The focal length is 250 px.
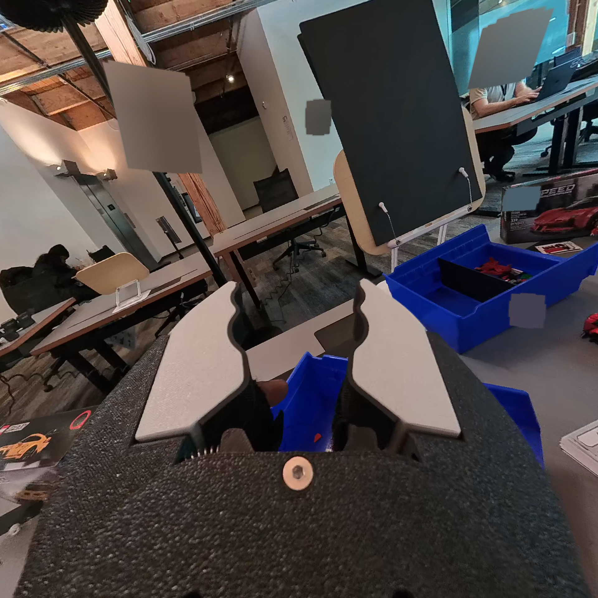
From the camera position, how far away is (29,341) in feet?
5.323

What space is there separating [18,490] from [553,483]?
0.769m

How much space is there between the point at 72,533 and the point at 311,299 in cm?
217.9

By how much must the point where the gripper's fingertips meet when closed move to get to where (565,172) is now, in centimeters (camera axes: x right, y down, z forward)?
(268.6, -126.4, 238.5)

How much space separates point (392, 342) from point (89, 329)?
6.413 ft

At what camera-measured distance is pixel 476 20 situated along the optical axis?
12.838ft

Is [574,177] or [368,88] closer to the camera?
[368,88]

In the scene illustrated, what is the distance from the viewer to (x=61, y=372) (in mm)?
2759

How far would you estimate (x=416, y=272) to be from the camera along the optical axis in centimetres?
58.7

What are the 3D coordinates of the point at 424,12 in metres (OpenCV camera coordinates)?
(0.252, -0.573, 0.502)

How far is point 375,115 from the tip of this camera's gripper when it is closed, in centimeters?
54.2

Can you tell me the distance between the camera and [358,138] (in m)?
0.513

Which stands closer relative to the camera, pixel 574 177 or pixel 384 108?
pixel 384 108

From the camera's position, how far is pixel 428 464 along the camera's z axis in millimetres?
54

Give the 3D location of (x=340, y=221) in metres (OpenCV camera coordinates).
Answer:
(0.657, -1.218, 3.932)

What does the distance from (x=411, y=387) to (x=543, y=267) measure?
0.644 metres

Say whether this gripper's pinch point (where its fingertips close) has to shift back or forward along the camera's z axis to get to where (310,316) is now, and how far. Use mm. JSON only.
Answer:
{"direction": "forward", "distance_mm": 1853}

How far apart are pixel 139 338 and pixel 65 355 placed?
3.012ft

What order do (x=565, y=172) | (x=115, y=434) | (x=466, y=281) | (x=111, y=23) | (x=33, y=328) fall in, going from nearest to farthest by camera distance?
(x=115, y=434)
(x=466, y=281)
(x=33, y=328)
(x=111, y=23)
(x=565, y=172)

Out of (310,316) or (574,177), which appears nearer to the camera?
(574,177)

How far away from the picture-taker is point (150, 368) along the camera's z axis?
0.078m

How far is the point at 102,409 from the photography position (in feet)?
0.219

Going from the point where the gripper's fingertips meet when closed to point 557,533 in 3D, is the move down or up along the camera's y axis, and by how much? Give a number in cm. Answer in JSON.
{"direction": "down", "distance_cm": 5.1}

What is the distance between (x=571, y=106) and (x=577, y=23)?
2.185 metres

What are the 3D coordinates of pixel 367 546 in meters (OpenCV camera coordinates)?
(0.011, 0.040, 0.041)

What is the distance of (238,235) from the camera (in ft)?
6.010

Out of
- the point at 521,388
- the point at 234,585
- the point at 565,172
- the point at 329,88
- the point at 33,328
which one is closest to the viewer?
the point at 234,585
